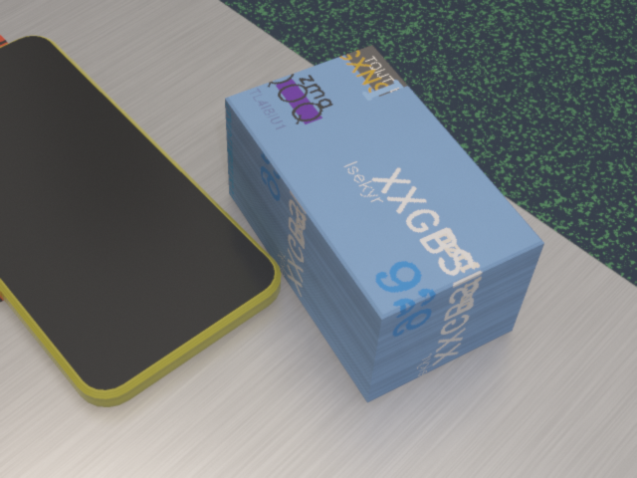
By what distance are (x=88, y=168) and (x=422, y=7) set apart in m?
1.189

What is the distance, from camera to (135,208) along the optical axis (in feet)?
1.054

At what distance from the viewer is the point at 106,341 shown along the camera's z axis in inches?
11.43

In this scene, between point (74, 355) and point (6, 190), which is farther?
point (6, 190)

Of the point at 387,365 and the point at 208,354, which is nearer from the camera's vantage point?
the point at 387,365

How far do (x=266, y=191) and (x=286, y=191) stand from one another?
0.018 meters

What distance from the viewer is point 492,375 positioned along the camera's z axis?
299mm

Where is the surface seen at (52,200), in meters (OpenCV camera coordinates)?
(-0.087, -0.013, 0.322)

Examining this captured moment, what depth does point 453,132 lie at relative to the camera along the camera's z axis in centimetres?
130.0

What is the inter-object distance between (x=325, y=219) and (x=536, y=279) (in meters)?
0.087

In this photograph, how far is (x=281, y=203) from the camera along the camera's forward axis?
0.292 metres

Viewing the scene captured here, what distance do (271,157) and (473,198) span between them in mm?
59

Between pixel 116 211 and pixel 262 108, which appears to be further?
pixel 116 211

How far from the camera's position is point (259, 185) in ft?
0.997

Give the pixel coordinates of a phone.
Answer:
[110, 235]

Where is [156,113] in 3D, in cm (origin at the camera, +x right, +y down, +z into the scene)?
(-5.9, -4.6, 36.0)

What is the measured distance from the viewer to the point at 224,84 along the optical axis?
0.371 metres

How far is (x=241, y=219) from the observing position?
33.2 centimetres
